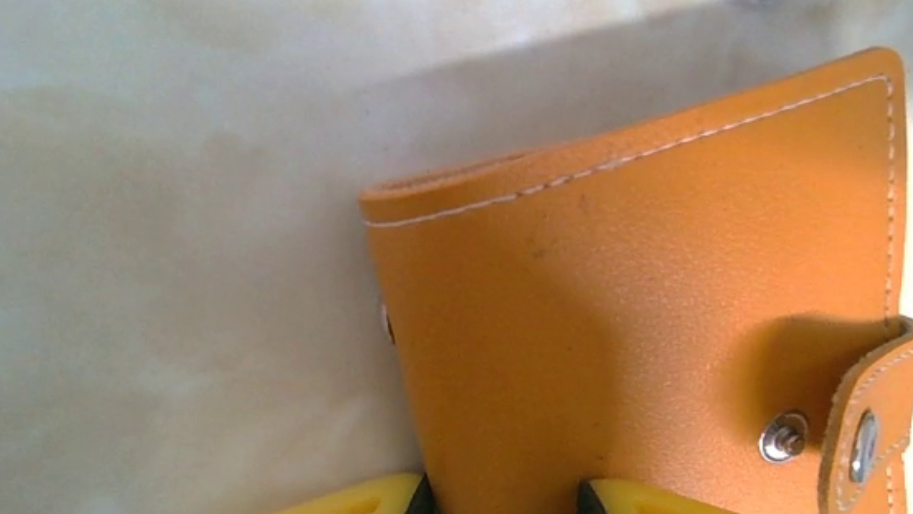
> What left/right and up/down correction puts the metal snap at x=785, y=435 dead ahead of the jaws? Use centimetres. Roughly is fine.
right by 4 centimetres and up by 1 centimetre
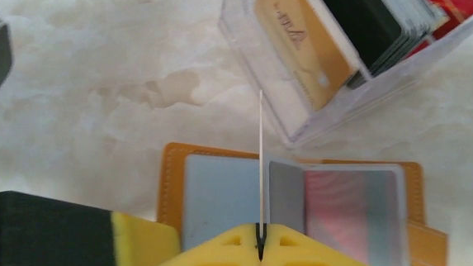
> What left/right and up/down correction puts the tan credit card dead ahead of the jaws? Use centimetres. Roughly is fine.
right by 2 centimetres and up by 4 centimetres
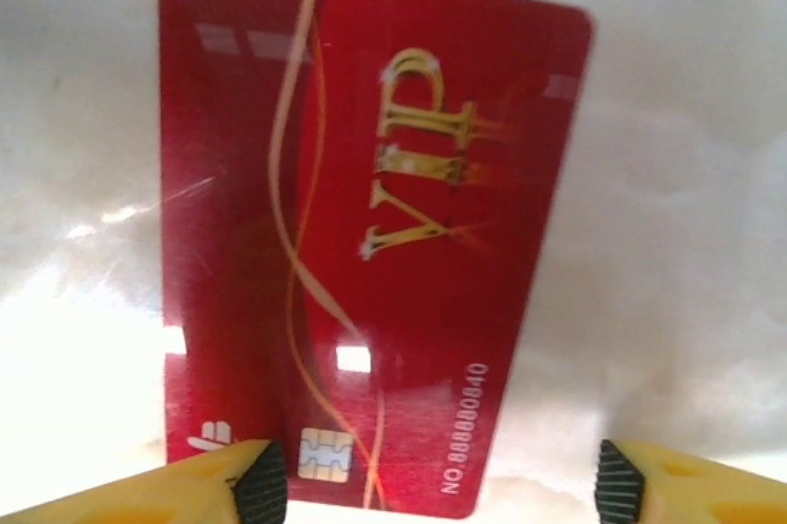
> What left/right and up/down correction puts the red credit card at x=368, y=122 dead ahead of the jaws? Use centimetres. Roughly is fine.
left by 1 centimetre and up by 6 centimetres
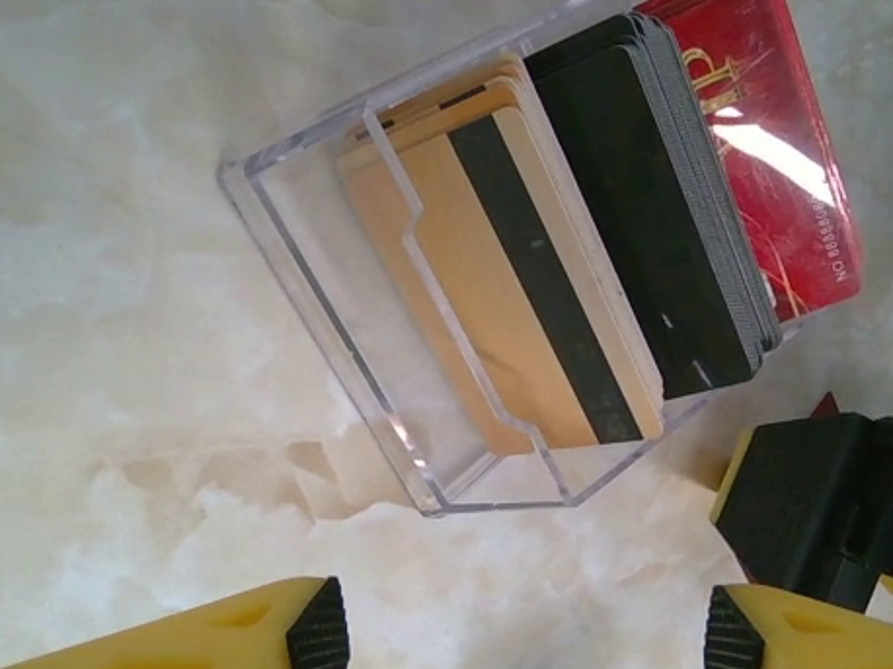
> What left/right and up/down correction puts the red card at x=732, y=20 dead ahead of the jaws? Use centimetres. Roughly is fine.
right by 5 centimetres and up by 6 centimetres
